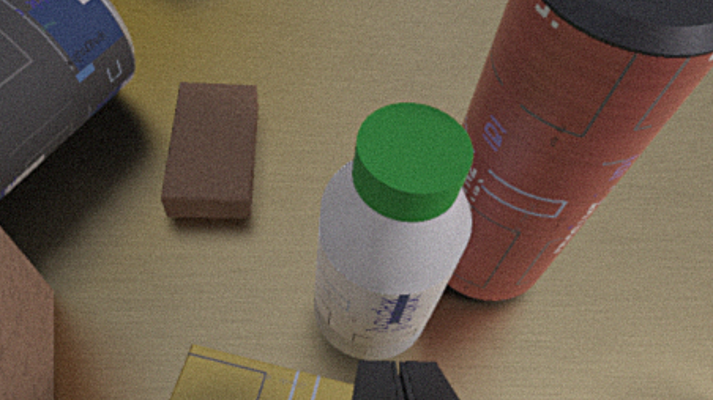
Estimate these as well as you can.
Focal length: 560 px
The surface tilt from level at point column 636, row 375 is 0 deg.
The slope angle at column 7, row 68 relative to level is 47 deg.
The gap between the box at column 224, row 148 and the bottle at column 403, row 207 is 4.1 cm.
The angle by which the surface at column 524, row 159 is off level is 90 deg.
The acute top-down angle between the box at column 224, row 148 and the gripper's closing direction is 87 deg.
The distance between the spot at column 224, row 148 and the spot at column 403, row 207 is 12.6 cm.
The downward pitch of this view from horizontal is 54 deg.
